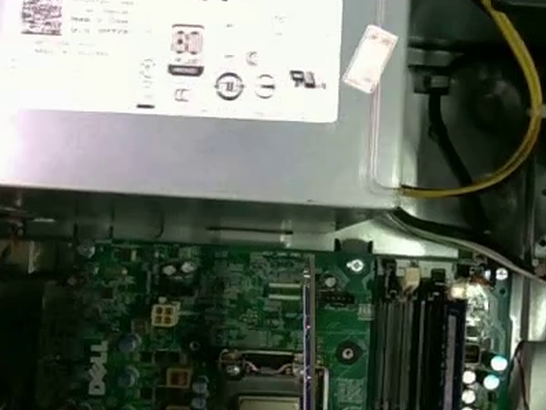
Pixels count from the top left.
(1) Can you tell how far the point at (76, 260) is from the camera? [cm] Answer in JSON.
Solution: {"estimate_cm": 27}
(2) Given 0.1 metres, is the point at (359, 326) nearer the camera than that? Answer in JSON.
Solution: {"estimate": false}
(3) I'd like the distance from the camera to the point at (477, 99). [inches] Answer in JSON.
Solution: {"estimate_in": 11}
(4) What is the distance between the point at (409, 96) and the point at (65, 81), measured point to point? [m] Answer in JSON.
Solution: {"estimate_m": 0.20}
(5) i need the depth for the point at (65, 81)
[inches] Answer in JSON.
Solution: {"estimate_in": 5}
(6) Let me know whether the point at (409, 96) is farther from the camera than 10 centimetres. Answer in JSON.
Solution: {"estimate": true}
